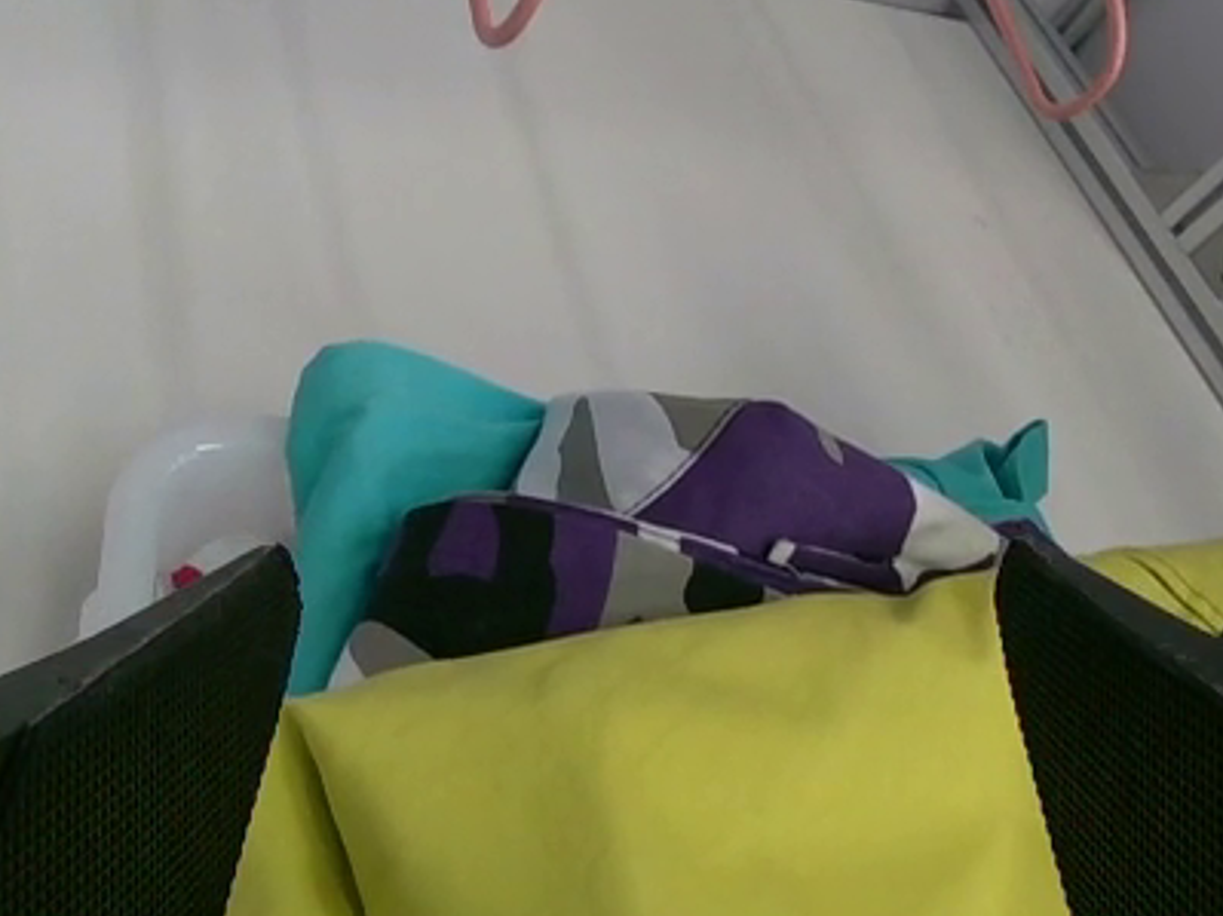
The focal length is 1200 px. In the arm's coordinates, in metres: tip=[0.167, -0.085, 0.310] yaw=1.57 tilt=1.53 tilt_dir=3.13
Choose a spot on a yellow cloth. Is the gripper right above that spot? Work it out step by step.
Yellow cloth: pixel (697, 883)
Where the gripper would land: (427, 824)
Error right in the picture ≈ 0.054 m
Error up in the picture ≈ -0.006 m
Picture right, in the arm's axes = (cos(yaw), sin(yaw)) = (cos(1.57), sin(1.57)) = (0.001, 1.000)
Picture up, in the arm's axes = (-sin(yaw), cos(yaw)) = (-1.000, 0.001)
Move = error right * picture right + error up * picture up = 0.054 * (0.001, 1.000) + (-0.006) * (-1.000, 0.001) = (0.006, 0.054) m
Goal = tip + move = (0.167, -0.085) + (0.006, 0.054) = (0.173, -0.031) m
Length of the move = sqrt(0.006^2 + 0.054^2) = 0.054 m
Lined up (within 0.02 m)? 0.054 >= 0.02, so no
